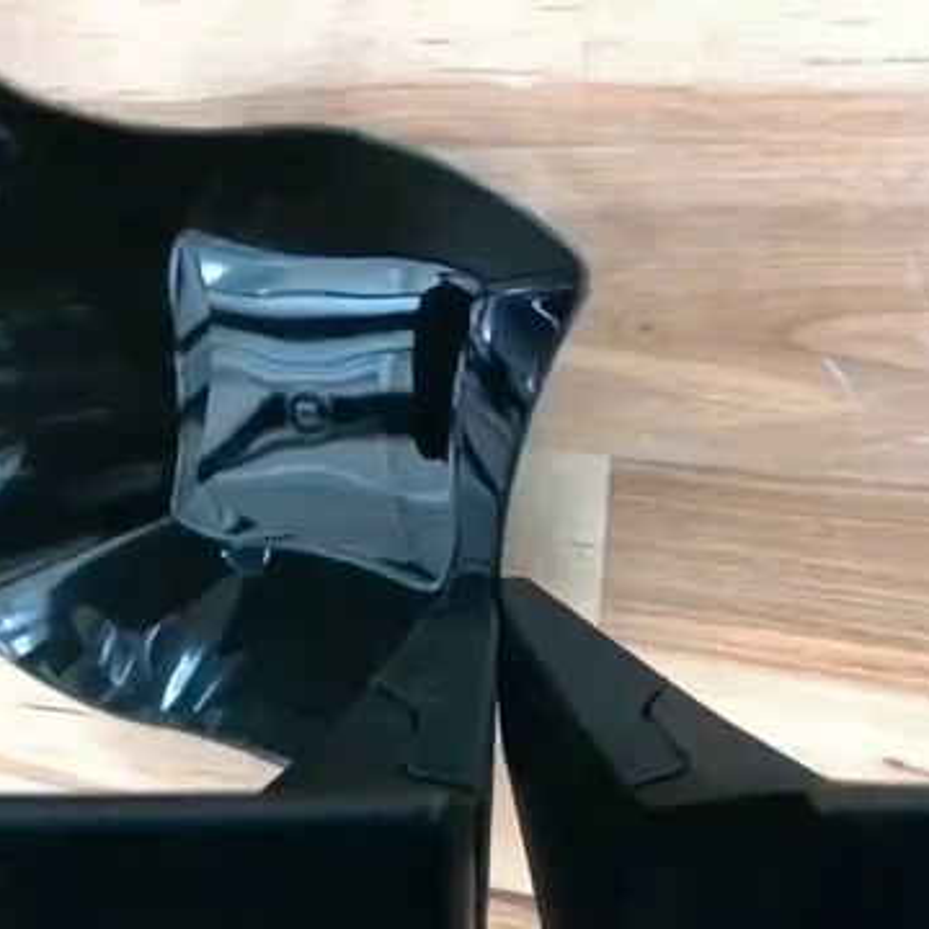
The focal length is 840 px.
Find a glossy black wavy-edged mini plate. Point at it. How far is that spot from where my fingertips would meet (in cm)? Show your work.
Where the fingertips would meet: pixel (505, 607), depth ≈ 10.9 cm
Glossy black wavy-edged mini plate: pixel (243, 321), depth ≈ 11.9 cm
Ahead = object depth − fingertip depth = 11.9 − 10.9 = 1.0 cm
Right of the fingertips ≈ -3.6 cm
Down from the fingertips ≈ -3.9 cm
Straight-line distance = √(ahead² + right² + down²) = √(1.0² + (-3.6)² + (-3.9)²) = 5.4 cm
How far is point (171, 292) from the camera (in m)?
0.12
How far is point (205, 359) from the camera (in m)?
0.12
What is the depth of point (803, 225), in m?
0.11
